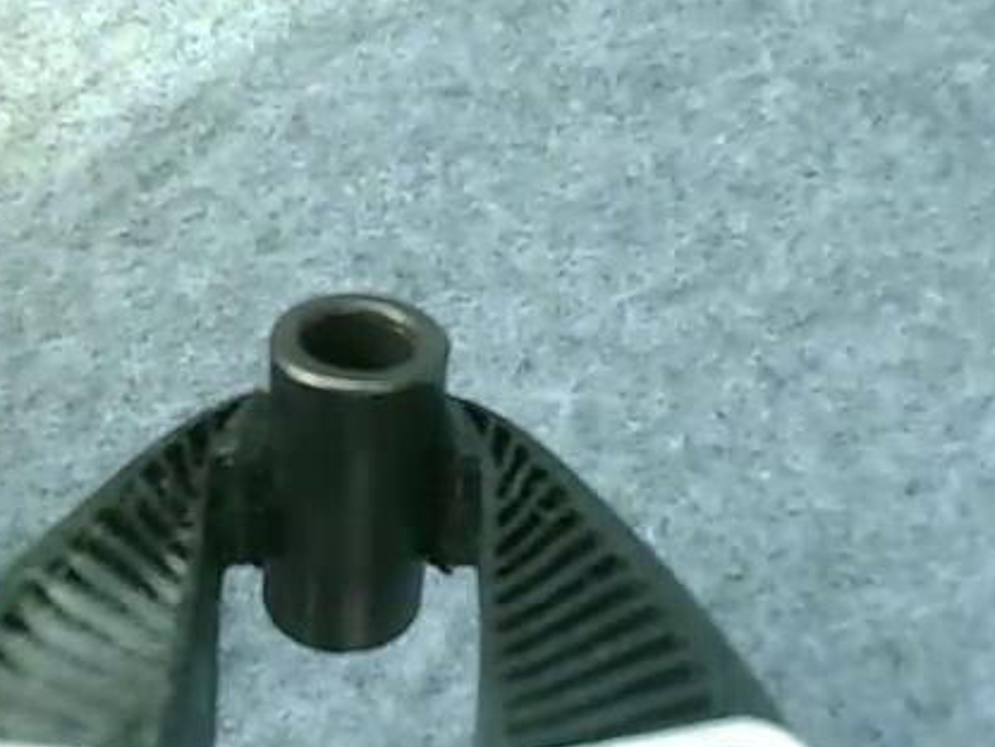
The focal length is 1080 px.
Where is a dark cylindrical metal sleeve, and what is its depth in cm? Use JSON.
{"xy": [357, 422], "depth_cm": 11.0}
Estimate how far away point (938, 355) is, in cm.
16.4
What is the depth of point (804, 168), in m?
0.172
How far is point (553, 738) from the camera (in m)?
0.079
